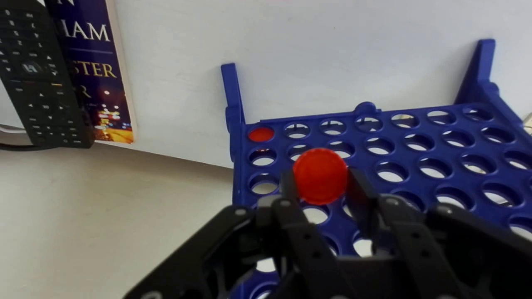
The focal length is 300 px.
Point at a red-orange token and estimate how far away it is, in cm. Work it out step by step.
Location: (320, 167)
Endpoints: (315, 148), (327, 203)
Span in the image = sqrt((327 - 315)^2 + (203 - 148)^2) = 56 px
Actual span: about 3.1 cm
Depth = focal length * actual span / span in the image = 300 * 3.1 / 56 = 16.6 cm
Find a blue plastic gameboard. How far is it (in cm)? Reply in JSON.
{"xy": [446, 154], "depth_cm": 25.5}
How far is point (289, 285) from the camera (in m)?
0.086
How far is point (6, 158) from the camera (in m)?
0.372
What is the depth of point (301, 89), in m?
0.339
